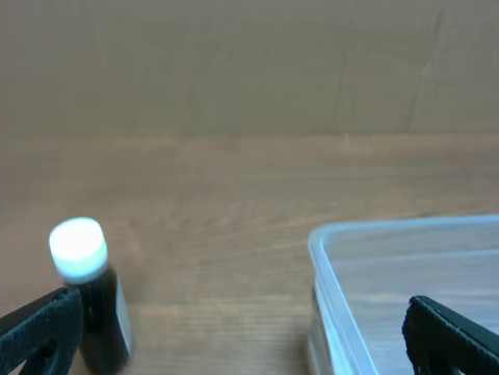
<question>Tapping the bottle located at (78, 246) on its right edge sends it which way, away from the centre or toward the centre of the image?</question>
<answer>away from the centre</answer>
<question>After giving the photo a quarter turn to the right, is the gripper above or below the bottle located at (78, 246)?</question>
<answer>below</answer>
